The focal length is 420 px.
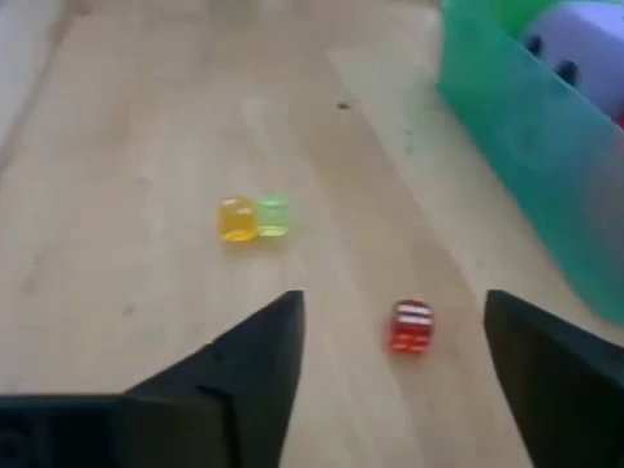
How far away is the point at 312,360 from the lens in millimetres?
148

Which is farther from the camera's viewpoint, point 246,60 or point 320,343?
point 246,60

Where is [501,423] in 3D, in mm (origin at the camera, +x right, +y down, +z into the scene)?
(64, 64, 136)

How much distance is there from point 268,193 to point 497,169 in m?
0.14

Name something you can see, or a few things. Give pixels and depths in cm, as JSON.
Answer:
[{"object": "tray", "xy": [585, 207], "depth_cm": 17.4}]

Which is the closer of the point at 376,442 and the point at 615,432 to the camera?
the point at 615,432

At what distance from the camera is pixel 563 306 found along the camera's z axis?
0.578 feet

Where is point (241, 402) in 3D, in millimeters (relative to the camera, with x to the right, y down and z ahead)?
(-10, 25, 64)

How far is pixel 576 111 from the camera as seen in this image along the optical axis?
6.71 inches

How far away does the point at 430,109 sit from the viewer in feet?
1.00

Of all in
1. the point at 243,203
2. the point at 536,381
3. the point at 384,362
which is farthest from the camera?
the point at 243,203

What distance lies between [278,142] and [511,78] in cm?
13.4

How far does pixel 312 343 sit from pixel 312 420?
28mm

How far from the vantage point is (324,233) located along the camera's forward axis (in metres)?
0.20

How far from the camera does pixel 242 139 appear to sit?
24.8 cm

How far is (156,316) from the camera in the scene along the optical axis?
0.16 m

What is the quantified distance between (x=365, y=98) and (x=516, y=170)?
128 mm

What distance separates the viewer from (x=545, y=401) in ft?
0.24
